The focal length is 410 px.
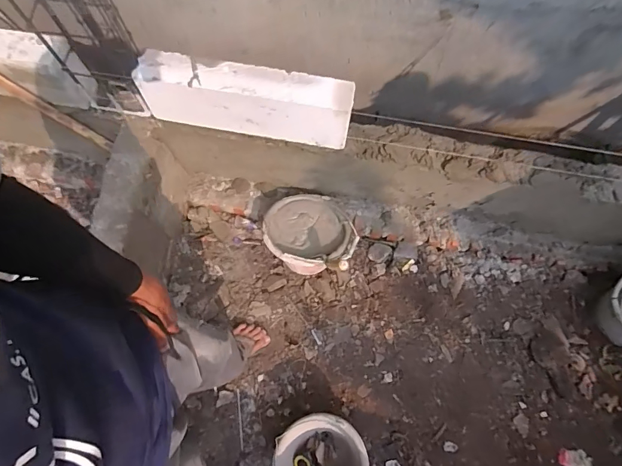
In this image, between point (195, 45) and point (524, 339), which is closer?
point (524, 339)

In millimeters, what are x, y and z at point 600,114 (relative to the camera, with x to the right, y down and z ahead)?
(1168, -480, 1653)

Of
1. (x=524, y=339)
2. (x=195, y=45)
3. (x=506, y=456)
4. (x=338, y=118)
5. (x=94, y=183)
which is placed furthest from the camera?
(x=195, y=45)

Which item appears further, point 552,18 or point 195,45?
point 195,45

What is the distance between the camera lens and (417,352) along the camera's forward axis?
129.7cm

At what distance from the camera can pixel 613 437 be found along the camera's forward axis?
3.865 feet

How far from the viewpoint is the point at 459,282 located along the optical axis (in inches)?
54.07

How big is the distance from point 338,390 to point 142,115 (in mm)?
1007

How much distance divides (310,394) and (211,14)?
57.02 inches

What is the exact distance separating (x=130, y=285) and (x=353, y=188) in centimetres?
95.2

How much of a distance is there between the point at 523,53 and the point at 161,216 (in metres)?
1.400

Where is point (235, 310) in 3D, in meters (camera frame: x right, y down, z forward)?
(-0.251, 0.259, 1.366)

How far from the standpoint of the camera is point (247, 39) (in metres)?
1.699

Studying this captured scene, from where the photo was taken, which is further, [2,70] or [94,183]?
[94,183]

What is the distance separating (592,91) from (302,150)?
1.194 metres

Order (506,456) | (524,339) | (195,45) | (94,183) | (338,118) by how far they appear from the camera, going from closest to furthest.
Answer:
(338,118) < (506,456) < (524,339) < (94,183) < (195,45)

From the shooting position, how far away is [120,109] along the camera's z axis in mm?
1182

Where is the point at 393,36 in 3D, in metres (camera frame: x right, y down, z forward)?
(0.314, -0.747, 1.551)

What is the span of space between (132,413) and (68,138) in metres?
1.317

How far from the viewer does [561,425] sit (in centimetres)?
118.7

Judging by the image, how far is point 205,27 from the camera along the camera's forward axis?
5.418 ft

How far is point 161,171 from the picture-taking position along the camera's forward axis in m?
1.244

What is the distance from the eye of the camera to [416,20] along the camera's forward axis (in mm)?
1465
